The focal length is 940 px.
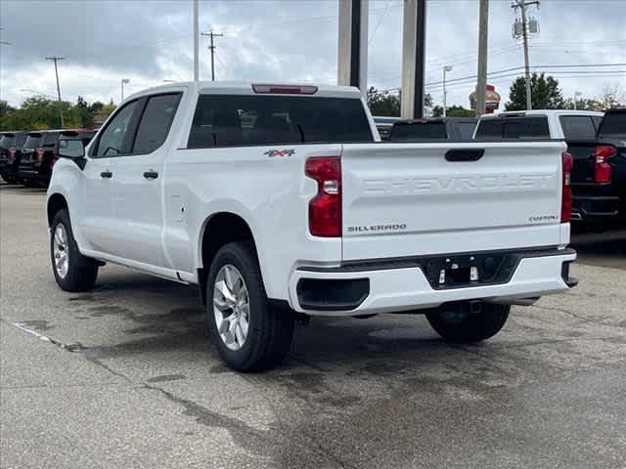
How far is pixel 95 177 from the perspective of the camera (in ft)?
27.7

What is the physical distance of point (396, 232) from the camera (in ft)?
18.1

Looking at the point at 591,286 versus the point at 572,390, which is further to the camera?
the point at 591,286

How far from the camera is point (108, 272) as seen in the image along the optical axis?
11.0 metres

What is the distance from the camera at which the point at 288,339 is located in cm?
601

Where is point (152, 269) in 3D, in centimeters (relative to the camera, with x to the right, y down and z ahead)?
(-129, 28, 749)

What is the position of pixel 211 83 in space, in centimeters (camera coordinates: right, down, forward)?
(-80, -119, 740)

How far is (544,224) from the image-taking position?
611 centimetres

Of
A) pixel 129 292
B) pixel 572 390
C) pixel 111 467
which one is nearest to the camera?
pixel 111 467

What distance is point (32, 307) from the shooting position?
8.74 metres

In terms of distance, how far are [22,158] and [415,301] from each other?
2632 cm

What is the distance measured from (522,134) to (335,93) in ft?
26.1

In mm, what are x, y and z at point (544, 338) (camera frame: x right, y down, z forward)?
(1791, 807, 7262)

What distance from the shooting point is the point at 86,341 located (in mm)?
7262

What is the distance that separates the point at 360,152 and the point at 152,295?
4608 millimetres

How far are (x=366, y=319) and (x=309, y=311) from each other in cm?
265

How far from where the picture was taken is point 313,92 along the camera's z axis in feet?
25.4

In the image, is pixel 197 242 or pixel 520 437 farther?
pixel 197 242

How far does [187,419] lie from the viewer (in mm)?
5230

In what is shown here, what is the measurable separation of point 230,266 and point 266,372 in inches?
29.3

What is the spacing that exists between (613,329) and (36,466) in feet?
15.9

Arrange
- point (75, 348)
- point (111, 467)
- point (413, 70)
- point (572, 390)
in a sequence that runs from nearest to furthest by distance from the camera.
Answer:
point (111, 467), point (572, 390), point (75, 348), point (413, 70)

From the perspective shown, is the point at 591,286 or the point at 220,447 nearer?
the point at 220,447
